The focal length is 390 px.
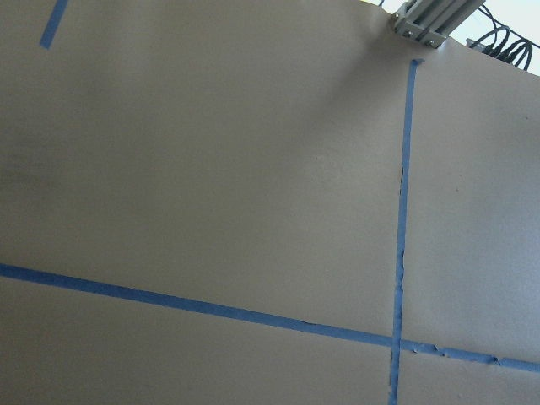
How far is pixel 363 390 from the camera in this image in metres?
0.38

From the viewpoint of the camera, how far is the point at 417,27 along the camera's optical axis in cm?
48.2

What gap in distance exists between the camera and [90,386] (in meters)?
0.32

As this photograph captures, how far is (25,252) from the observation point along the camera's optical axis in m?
0.33

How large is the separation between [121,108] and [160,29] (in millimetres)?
100

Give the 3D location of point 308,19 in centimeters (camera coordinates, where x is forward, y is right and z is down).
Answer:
(46.6, 4.5, -22.0)

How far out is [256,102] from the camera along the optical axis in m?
0.42

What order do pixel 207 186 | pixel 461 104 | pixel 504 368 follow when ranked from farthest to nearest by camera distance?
pixel 461 104, pixel 504 368, pixel 207 186

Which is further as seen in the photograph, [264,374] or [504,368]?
[504,368]

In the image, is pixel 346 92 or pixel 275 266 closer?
pixel 275 266

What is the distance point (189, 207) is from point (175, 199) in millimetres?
15

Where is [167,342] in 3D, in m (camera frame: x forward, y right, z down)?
(0.339, -0.089, 0.119)

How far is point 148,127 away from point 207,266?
0.477ft

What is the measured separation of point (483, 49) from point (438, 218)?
32.1 cm

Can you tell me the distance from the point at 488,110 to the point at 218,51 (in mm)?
358

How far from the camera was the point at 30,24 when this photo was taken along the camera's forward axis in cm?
37.1

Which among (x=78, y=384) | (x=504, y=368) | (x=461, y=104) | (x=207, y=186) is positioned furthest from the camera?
(x=461, y=104)

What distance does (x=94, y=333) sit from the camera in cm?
32.5

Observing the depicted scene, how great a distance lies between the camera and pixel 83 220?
0.34 metres

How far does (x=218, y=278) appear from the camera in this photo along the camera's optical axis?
1.195 feet

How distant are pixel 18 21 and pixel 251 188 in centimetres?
27.0

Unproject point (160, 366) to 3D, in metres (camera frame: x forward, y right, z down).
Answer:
(0.333, -0.093, 0.138)

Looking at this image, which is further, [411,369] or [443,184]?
[443,184]
